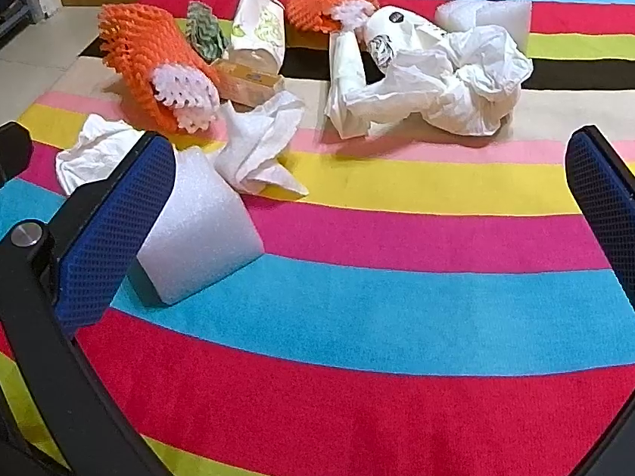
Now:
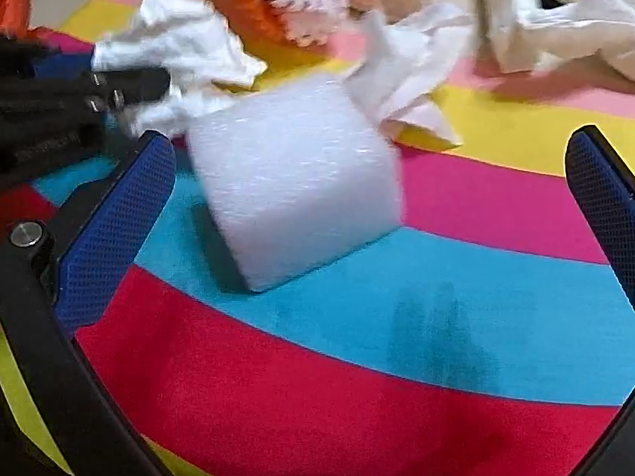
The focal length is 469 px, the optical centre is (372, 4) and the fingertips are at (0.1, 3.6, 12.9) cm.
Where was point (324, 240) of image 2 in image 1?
[207, 263]
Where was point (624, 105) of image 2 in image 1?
[445, 153]
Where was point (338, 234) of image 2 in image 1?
[217, 259]
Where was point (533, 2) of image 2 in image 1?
[357, 83]
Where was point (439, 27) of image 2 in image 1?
[279, 111]
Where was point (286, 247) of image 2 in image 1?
[184, 273]
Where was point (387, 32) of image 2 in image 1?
[238, 118]
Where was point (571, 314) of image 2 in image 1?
[398, 310]
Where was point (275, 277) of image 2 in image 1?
[180, 293]
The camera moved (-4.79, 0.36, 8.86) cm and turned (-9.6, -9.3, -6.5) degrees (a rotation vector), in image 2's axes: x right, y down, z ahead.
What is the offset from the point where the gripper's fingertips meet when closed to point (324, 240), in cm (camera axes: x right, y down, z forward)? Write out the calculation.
Match in image 1: (207, 263)
Lens distortion: too large to triangulate
Estimated depth ≈ 16.0 cm
Right of the camera ≈ -1.8 cm
Down from the camera ≈ 8.9 cm
Offset = (right, down, depth) - fingertips = (-1.8, 8.9, 16.0) - (0.1, 3.6, 12.9) = (-1.9, 5.3, 3.1) cm
Between the fingers? no
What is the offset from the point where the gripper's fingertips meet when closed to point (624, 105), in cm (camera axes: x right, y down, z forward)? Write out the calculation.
Match in image 1: (445, 153)
Lens distortion: too large to triangulate
Estimated depth ≈ 23.3 cm
Right of the camera ≈ 14.3 cm
Down from the camera ≈ 5.7 cm
Offset = (right, down, depth) - fingertips = (14.3, 5.7, 23.3) - (0.1, 3.6, 12.9) = (14.2, 2.1, 10.4) cm
Between the fingers? no
